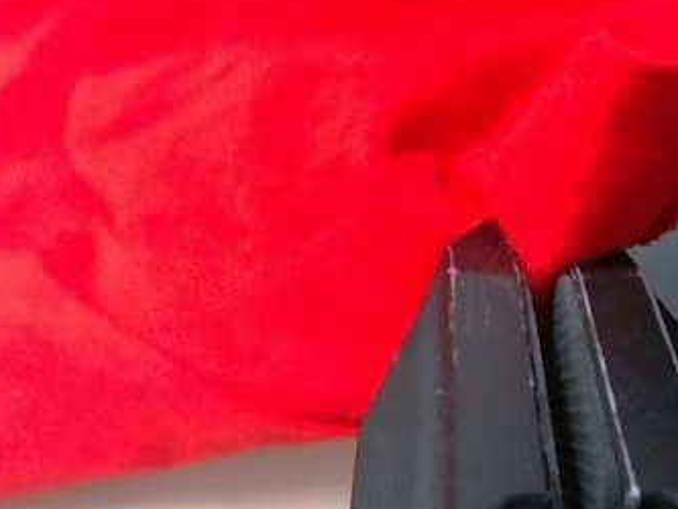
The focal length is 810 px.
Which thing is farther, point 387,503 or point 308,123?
point 308,123

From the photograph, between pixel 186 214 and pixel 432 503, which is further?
pixel 186 214

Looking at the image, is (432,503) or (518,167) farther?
(518,167)

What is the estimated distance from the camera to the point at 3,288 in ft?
0.493

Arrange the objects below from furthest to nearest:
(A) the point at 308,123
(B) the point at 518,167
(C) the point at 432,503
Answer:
(A) the point at 308,123
(B) the point at 518,167
(C) the point at 432,503

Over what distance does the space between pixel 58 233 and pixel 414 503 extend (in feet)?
0.360

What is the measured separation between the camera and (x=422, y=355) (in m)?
0.069

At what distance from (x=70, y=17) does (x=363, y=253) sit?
3.97 inches

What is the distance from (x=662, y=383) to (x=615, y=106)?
0.025 m

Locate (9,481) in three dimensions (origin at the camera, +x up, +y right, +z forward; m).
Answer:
(-0.038, -0.055, 0.145)

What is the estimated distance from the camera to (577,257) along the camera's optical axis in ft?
0.244

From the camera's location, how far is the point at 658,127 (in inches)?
2.81

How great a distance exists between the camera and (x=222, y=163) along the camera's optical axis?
4.81 inches

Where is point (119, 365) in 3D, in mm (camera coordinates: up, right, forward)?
(-17, -34, 132)

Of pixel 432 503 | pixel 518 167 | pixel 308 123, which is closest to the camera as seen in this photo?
pixel 432 503

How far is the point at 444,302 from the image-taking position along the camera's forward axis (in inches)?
2.84

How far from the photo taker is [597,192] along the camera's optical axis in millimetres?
73

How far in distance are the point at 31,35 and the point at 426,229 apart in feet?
0.373

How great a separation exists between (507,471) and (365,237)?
0.048 metres

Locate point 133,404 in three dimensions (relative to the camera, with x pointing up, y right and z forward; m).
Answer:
(-0.023, -0.031, 0.130)

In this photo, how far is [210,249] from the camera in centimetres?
12.0

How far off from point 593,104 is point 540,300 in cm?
1.9

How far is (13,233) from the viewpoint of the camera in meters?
0.157
